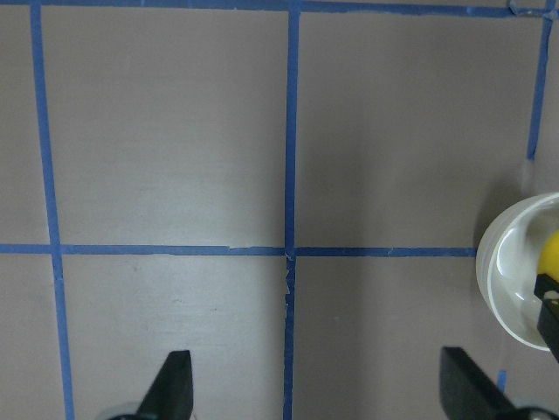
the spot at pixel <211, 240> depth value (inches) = 16.3
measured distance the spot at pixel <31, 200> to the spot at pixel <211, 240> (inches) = 7.1
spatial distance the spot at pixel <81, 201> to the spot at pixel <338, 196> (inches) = 10.1
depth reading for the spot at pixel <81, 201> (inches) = 15.9
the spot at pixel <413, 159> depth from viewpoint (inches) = 16.0
